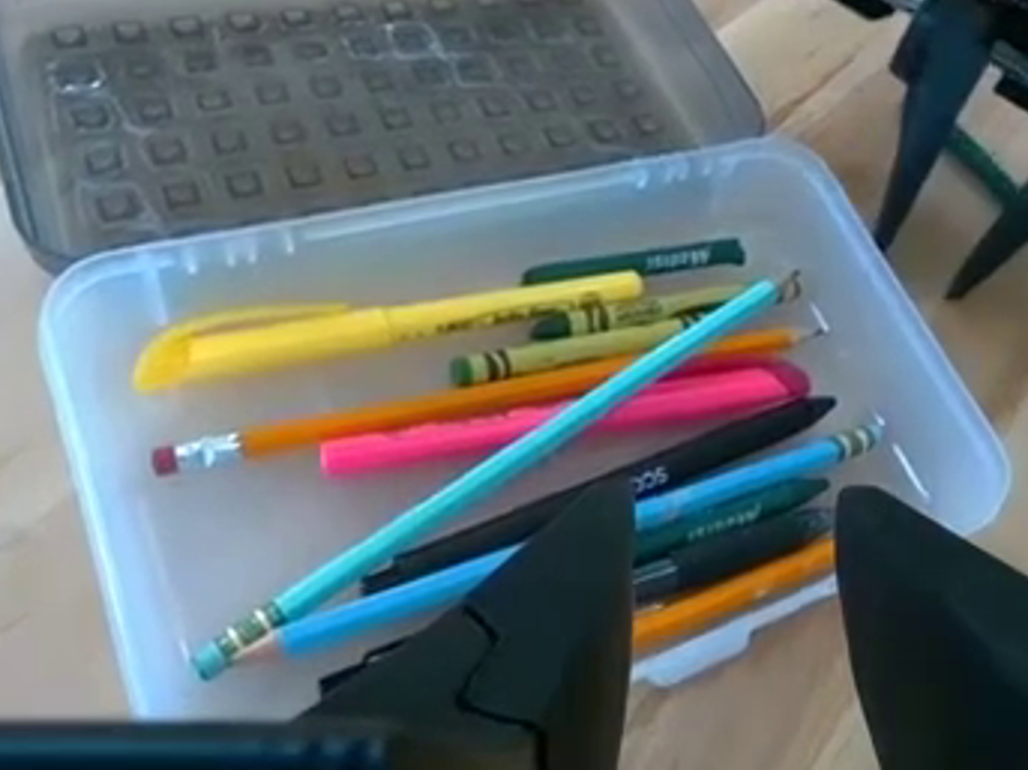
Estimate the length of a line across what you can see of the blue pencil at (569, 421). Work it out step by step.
Real size ≈ 19.0 cm
Opposite edges: (195, 669), (778, 284)
Apparent size = √((778 - 195)² + (669 - 284)²) = 699 px
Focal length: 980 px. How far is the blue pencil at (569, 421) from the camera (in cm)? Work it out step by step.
Depth = focal length × real size / apparent size = 980 × 19.0 / 699 = 26.6 cm
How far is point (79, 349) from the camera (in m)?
0.238
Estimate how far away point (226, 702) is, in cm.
21.8
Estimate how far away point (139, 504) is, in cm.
23.5
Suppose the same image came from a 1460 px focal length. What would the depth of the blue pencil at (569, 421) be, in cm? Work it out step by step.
Depth = focal length × real size / apparent size = 1460 × 19.0 / 699 = 39.7 cm
